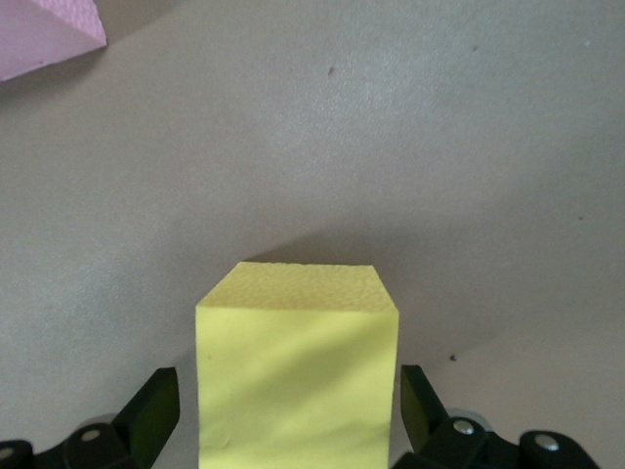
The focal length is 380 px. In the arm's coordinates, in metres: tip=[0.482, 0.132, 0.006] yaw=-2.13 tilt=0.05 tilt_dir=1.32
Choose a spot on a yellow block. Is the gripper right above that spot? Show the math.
Yellow block: at (298, 362)
Spot straight below the gripper: (290, 373)
Error right in the picture ~ 0.008 m
Error up in the picture ~ 0.030 m
Picture right, in the arm's axes = (cos(yaw), sin(yaw)) = (cos(-2.13), sin(-2.13)) = (-0.531, -0.848)
Picture up, in the arm's axes = (-sin(yaw), cos(yaw)) = (0.848, -0.531)
Move = error right * picture right + error up * picture up = 0.008 * (-0.531, -0.848) + 0.030 * (0.848, -0.531) = (0.021, -0.023) m
Goal = tip + move = (0.482, 0.132) + (0.021, -0.023) = (0.503, 0.109) m
Length of the move = sqrt(0.021**2 + (-0.023)**2) = 0.031 m
Lined up (within 0.02 m)? 0.031 >= 0.02, so no
